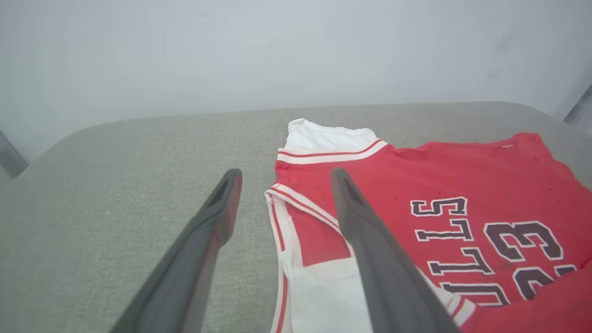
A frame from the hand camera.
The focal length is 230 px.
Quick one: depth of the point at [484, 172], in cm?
30.6 cm
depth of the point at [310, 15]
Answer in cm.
52.4 cm
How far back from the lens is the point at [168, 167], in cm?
31.2 cm
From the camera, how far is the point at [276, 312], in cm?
17.9 cm
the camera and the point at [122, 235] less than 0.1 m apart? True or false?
false
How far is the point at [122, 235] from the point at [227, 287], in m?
0.129 m
